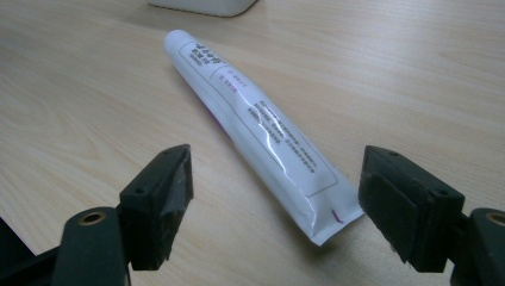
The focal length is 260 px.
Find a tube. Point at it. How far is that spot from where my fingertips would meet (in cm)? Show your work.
Where the fingertips would meet: at (272, 158), depth ≈ 11.2 cm
Tube: at (256, 125), depth ≈ 13.9 cm
Forward = object depth − fingertip depth = 13.9 − 11.2 = 2.7 cm
Right of the fingertips ≈ -0.6 cm
Down from the fingertips ≈ -1.6 cm
Total distance = √(forward² + right² + down²) = √(2.7² + (-0.6)² + (-1.6)²) = 3.2 cm
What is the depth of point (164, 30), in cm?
27.2
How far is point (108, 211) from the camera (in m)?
0.065
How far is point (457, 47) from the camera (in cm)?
19.2
